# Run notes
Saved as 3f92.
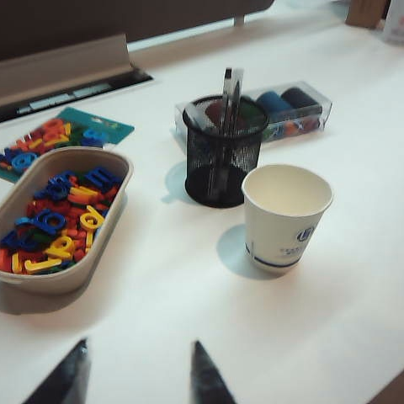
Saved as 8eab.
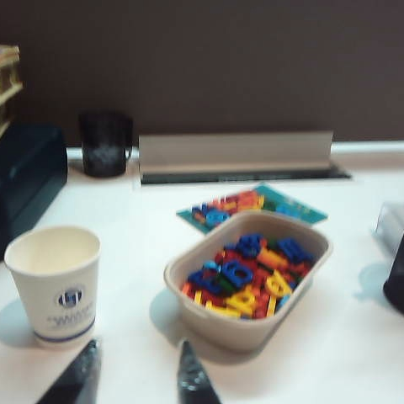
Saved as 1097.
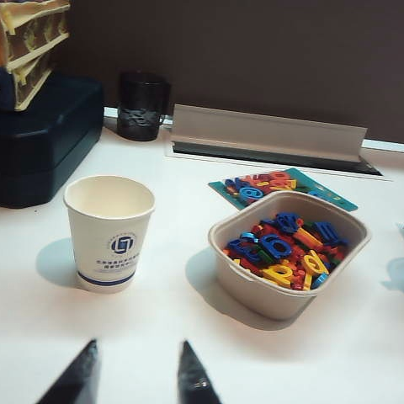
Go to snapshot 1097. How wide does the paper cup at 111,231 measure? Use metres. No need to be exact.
0.06 m

